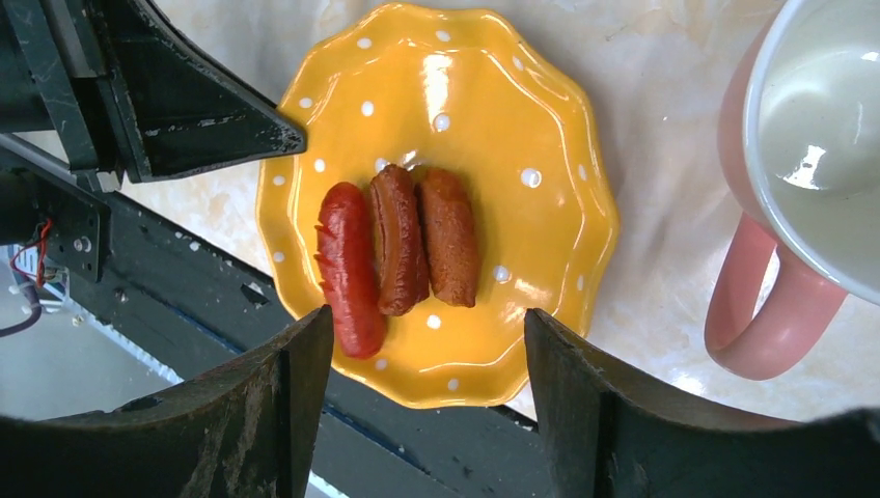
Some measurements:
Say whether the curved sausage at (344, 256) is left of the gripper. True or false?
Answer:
True.
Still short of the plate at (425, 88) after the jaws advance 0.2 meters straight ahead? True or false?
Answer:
False.
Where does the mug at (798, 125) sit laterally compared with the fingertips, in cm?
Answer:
right 14.0
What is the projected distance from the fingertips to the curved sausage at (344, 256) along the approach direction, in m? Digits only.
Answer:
0.062
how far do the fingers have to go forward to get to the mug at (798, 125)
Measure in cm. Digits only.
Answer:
6.4
